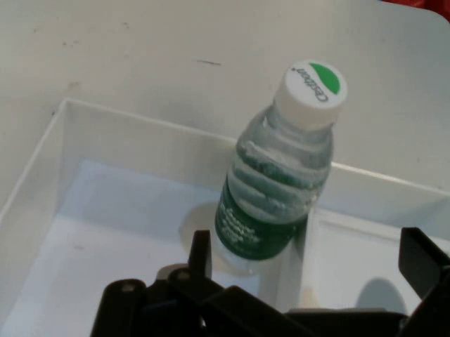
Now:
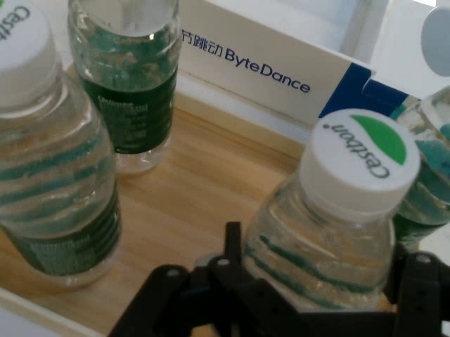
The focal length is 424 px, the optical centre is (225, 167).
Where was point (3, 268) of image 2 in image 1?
out of view
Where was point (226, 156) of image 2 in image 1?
out of view
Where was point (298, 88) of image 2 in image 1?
out of view
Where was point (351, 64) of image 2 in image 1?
out of view
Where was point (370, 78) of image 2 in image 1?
out of view
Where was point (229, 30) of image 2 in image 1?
out of view
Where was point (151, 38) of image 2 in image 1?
out of view
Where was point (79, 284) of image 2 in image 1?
out of view
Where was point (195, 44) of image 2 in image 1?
out of view
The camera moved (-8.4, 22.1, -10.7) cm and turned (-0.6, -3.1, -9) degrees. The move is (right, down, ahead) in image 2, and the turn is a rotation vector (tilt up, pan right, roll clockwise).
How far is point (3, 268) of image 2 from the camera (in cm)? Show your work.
In image 1: out of view, so can't triangulate
Estimated depth ~ 26.2 cm
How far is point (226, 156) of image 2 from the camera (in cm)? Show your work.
In image 1: out of view, so can't triangulate
Estimated depth ~ 33.5 cm
